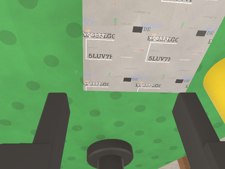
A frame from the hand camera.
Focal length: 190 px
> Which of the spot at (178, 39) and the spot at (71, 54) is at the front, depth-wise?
Should be the spot at (178, 39).
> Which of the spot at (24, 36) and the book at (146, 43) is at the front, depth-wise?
Should be the book at (146, 43).
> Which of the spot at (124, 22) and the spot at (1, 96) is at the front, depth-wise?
Should be the spot at (124, 22).
